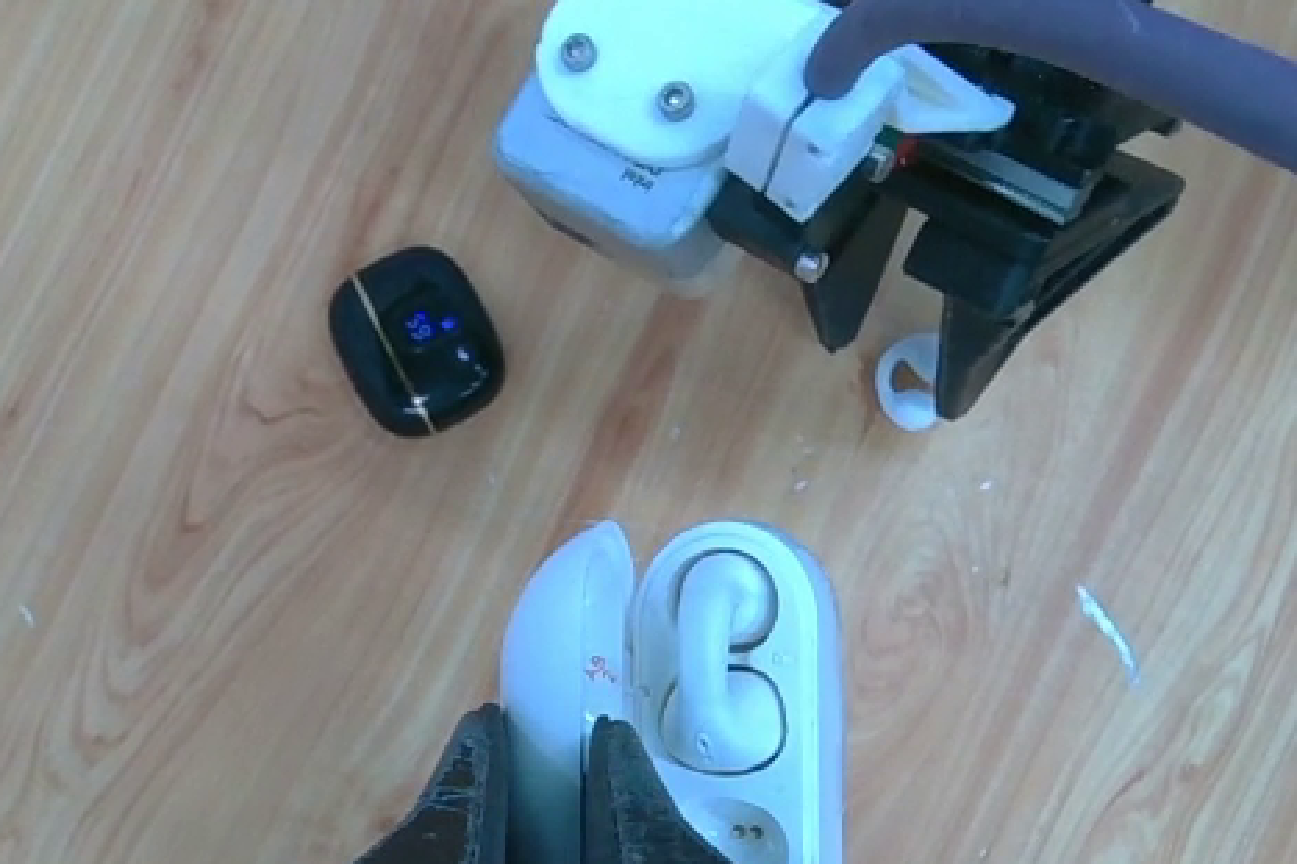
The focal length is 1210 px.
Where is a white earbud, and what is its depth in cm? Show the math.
Pixel: (726, 715)
Edge pixels: (723, 554), (723, 773)
Size in the image = 773 - 554 = 219 px
Physical size ≈ 2.7 cm
Distance = focal length * physical size / size in the image = 1210 * 2.7 / 219 = 14.9 cm
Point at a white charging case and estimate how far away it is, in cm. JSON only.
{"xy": [587, 645], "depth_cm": 14.2}
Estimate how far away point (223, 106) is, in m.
0.378
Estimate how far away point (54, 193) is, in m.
0.380
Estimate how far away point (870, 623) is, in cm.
35.4
